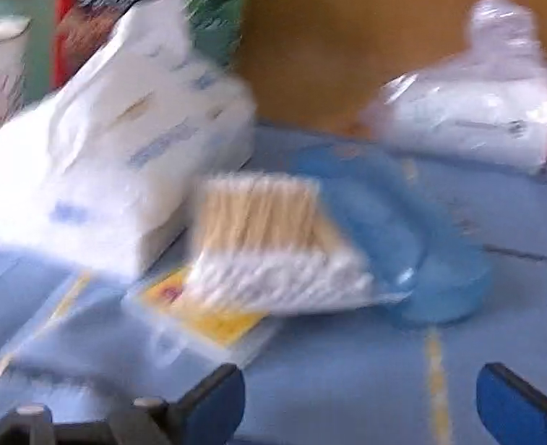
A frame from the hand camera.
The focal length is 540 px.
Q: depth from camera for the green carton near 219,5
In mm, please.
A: Roughly 363 mm.
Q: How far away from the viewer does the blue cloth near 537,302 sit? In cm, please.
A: Maybe 24.0 cm.
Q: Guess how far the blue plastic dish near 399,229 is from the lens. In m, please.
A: Around 0.235 m.
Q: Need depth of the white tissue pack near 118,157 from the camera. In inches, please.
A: Its depth is about 8.4 in.
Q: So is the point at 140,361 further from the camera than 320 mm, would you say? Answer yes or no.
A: No
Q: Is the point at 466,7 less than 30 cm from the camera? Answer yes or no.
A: No
